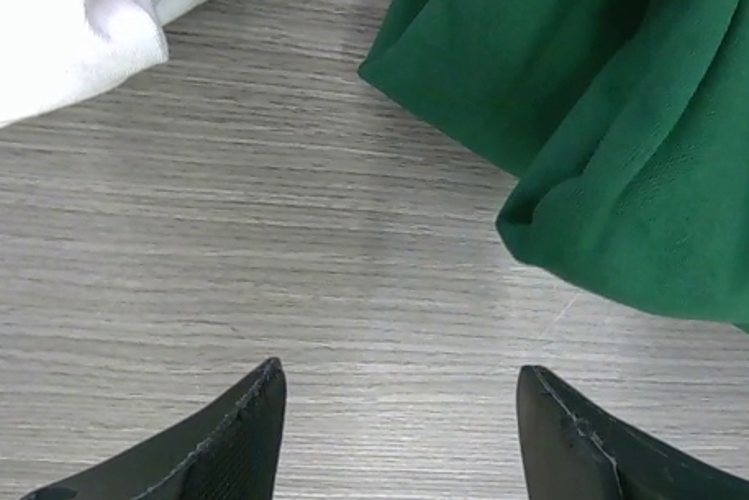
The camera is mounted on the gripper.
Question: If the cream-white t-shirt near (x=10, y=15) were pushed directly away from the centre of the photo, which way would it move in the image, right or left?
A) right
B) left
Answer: B

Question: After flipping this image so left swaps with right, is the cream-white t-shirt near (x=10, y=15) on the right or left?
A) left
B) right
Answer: B

